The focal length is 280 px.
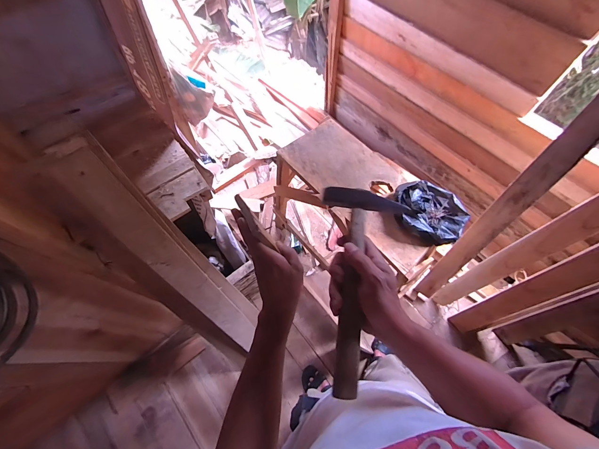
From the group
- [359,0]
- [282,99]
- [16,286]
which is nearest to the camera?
[16,286]

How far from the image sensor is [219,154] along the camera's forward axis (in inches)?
81.88

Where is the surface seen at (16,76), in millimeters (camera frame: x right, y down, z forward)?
(-803, -421, 783)

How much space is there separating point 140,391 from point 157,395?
9.6cm

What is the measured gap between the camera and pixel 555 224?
873 mm

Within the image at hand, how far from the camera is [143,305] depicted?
98.7cm

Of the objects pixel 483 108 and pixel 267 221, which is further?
pixel 267 221

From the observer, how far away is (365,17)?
1.31m

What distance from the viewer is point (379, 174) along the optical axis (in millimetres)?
1054

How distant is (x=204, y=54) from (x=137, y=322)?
2321 mm

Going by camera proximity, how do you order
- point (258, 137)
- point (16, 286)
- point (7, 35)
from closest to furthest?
point (16, 286), point (7, 35), point (258, 137)

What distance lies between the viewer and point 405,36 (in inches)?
48.42

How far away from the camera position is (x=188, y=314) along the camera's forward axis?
0.95 meters

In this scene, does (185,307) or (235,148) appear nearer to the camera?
(185,307)

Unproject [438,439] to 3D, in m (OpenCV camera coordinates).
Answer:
(0.136, 0.211, 0.271)

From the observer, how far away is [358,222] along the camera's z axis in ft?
1.23

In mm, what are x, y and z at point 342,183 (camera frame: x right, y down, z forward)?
(156, -149, 1011)

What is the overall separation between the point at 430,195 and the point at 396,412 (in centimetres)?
71.4

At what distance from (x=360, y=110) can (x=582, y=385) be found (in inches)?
62.09

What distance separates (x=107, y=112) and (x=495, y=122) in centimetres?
148.5

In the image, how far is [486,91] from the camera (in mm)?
1111

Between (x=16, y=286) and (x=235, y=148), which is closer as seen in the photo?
(x=16, y=286)

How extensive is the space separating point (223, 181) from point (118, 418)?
1.33 metres
